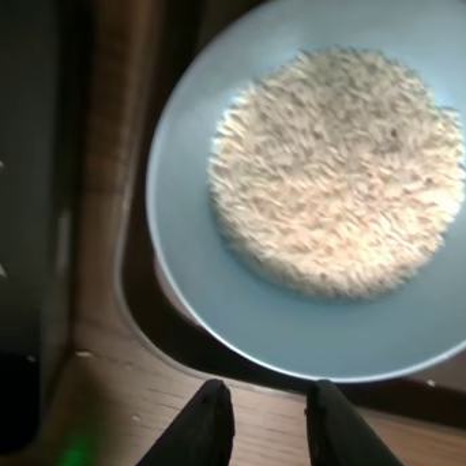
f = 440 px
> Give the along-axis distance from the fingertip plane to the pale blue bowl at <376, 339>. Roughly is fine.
I'd say 2 inches.
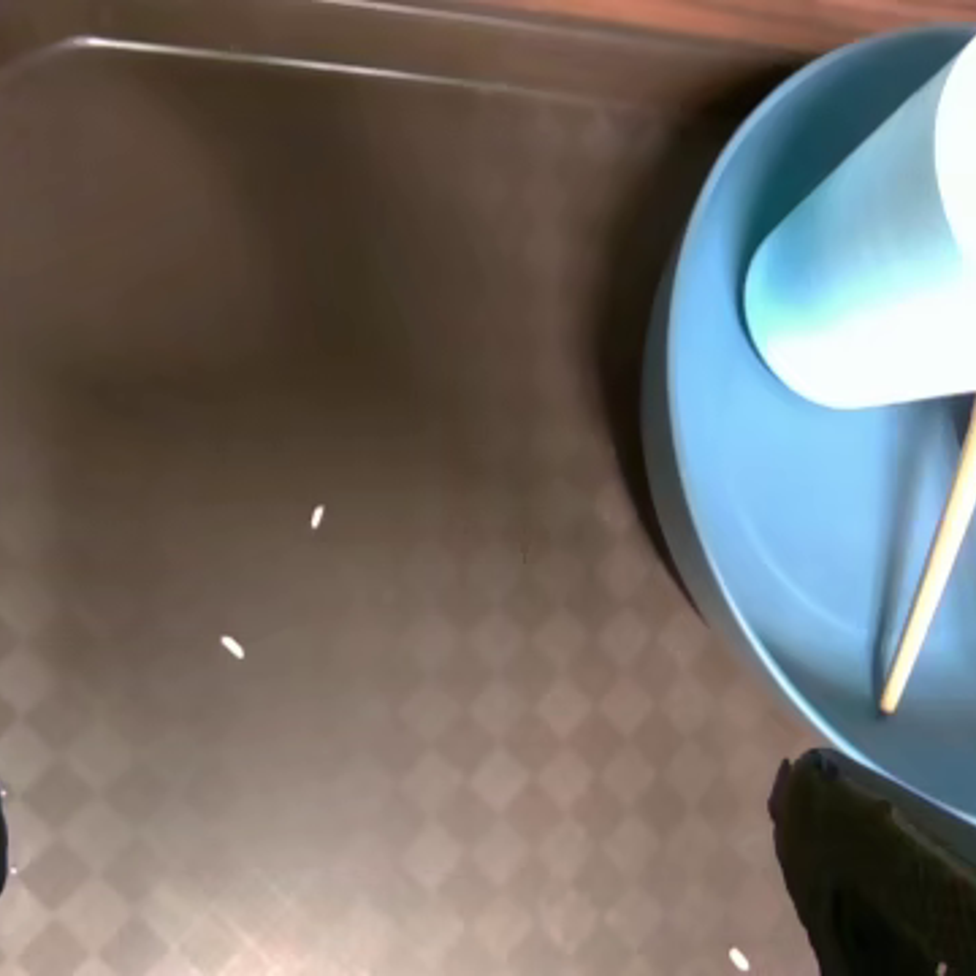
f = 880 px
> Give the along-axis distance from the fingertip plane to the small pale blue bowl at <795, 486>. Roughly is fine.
I'd say 6 inches.
